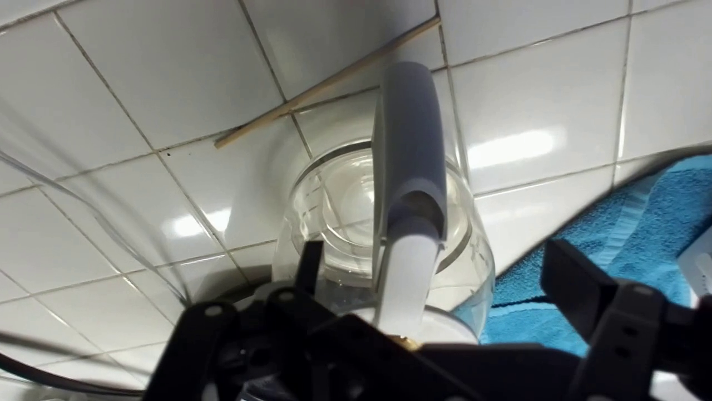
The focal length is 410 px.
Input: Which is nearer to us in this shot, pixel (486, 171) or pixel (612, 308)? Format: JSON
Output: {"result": "pixel (612, 308)"}
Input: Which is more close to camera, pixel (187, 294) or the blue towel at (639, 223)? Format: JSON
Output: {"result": "blue towel at (639, 223)"}
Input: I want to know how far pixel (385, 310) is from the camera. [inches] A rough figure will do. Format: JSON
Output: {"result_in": 8}
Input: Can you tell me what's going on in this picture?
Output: A black gripper is over a tiled white surface, near a clear glass vessel with a grey and white handle, a thin wooden stick and some blue cloth.
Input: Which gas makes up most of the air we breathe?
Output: Nitrogen
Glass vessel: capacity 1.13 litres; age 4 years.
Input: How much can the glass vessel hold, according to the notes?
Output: It can hold 1.13 litres.
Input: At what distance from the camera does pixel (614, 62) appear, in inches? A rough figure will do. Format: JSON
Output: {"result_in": 10}
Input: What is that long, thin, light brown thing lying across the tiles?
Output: It's a thin wooden stick.
